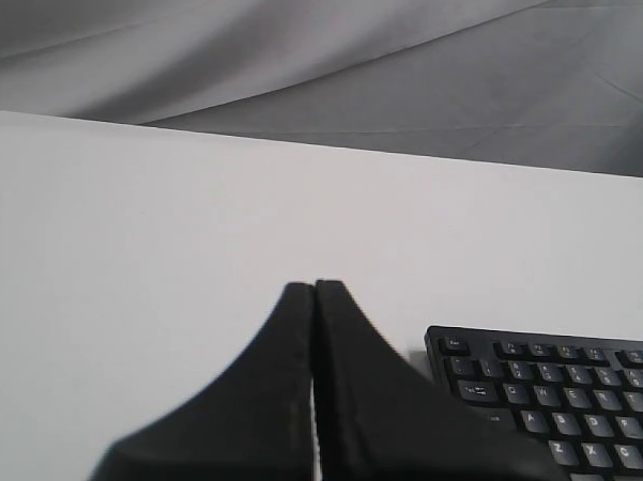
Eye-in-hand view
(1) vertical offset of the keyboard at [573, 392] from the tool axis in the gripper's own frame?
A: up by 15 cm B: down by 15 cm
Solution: B
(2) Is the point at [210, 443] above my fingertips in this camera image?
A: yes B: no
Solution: B
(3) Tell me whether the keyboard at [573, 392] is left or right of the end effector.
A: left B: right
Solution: B
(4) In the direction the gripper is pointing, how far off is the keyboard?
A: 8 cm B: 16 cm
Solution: B
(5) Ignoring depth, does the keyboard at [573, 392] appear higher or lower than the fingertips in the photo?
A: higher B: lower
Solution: B
